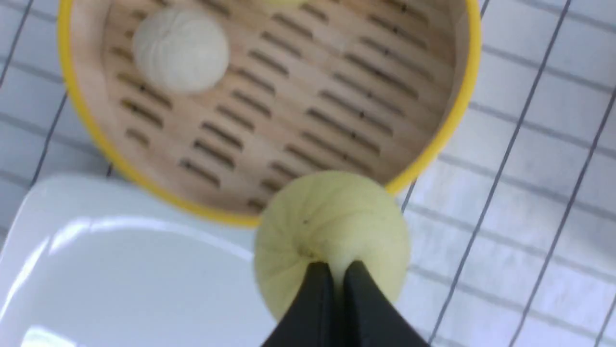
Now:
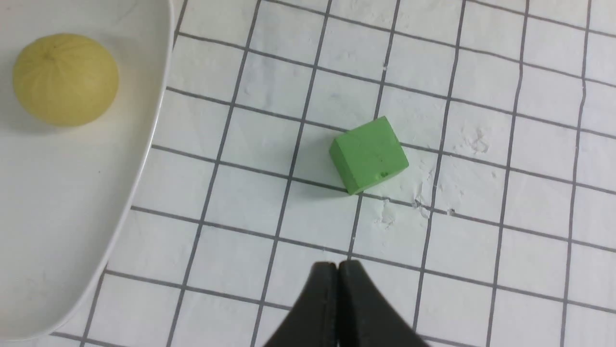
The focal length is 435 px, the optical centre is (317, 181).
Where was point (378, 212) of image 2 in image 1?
out of view
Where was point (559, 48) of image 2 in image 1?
out of view
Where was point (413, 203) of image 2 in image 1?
out of view
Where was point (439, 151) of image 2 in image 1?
out of view
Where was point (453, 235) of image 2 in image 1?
out of view
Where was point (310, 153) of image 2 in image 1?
out of view
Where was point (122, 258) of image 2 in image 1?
out of view
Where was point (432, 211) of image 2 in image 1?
out of view
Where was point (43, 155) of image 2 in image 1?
out of view
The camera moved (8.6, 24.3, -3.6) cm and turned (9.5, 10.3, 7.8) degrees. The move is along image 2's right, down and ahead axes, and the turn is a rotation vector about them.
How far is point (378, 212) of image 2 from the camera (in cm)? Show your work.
Match in image 1: out of view, so can't triangulate
Depth by eye ≈ 28.6 cm
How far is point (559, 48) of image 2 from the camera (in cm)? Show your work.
Match in image 1: out of view, so can't triangulate
Depth by eye ≈ 32.3 cm
